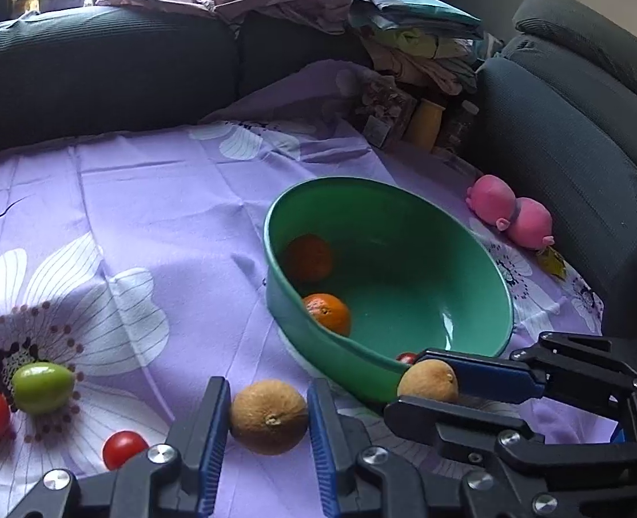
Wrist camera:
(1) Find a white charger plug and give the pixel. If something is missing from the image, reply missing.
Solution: missing
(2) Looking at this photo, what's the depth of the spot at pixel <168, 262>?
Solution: 24.3 centimetres.
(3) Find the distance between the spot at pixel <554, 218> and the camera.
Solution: 61.3 centimetres.
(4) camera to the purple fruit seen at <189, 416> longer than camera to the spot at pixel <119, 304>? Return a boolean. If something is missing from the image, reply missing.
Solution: missing
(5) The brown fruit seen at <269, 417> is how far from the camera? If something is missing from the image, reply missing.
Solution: 9.7 centimetres.
